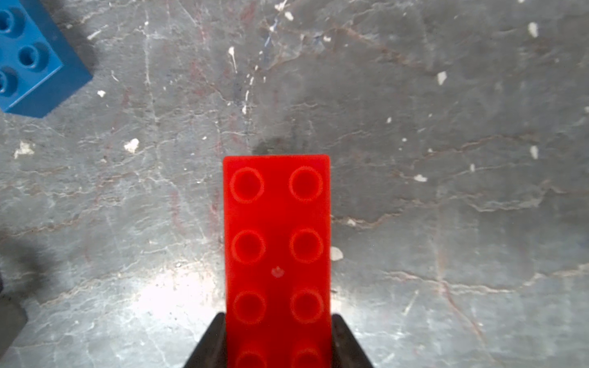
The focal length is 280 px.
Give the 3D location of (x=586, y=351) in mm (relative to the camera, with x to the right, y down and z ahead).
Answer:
(147, 78, 150)

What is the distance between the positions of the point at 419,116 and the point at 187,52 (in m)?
0.114

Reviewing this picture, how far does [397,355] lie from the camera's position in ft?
0.472

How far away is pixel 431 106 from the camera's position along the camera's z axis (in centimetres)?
13.3

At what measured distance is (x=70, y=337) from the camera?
0.133 metres

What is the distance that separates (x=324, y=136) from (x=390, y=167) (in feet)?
0.115

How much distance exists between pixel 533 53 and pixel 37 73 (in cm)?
22.2

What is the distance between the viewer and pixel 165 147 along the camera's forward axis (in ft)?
0.418

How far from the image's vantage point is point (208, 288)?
0.442 ft

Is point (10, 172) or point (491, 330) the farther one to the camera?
point (491, 330)

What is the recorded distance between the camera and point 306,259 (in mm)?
80

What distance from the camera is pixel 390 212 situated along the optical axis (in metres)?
0.137

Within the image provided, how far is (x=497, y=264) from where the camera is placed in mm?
143

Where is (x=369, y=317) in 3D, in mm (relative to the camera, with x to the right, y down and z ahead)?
(37, 61, 141)

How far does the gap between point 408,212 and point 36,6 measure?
0.191 meters

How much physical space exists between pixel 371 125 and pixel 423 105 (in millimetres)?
27

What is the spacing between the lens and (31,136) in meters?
0.123

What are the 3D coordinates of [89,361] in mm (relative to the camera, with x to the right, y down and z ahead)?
(-101, 81, 135)

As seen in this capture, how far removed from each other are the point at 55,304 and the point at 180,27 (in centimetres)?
13.8
